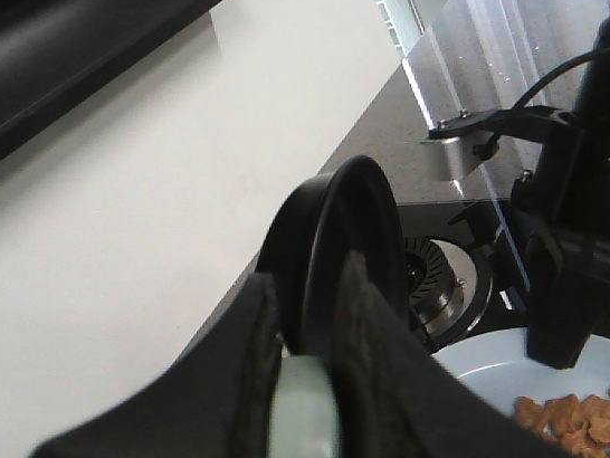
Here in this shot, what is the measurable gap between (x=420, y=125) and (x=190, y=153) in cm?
37.8

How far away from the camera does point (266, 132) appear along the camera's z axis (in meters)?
0.802

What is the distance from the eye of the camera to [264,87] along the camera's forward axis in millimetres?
799

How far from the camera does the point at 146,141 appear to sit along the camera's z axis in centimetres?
64.5

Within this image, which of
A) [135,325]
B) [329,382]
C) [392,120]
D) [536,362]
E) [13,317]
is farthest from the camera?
[392,120]

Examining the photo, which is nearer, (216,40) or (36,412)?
(36,412)

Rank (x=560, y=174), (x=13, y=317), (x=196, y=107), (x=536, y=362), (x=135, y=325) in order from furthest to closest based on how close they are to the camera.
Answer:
(x=196, y=107)
(x=135, y=325)
(x=13, y=317)
(x=536, y=362)
(x=560, y=174)

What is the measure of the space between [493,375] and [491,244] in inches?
10.04

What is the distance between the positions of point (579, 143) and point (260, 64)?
59.7 centimetres

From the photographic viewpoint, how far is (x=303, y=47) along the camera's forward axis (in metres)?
0.864

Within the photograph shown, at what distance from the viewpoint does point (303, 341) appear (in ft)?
0.511

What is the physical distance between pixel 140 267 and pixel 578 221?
494mm

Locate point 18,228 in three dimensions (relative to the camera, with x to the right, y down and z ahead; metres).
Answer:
(-0.275, -0.001, 0.538)

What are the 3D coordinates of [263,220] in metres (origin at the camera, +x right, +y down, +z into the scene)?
(-0.061, -0.012, 0.800)

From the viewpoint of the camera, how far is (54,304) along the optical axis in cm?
56.6

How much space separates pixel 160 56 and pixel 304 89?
27.3 cm

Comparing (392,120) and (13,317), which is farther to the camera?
(392,120)

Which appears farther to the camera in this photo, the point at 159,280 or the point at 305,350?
the point at 159,280

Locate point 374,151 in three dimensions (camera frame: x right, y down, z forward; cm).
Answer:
(11.2, -12.5, 87.3)

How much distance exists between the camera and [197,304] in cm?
70.8

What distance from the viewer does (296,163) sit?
85.6cm

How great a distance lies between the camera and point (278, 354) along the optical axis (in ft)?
0.365

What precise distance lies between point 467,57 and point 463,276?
58.3 centimetres
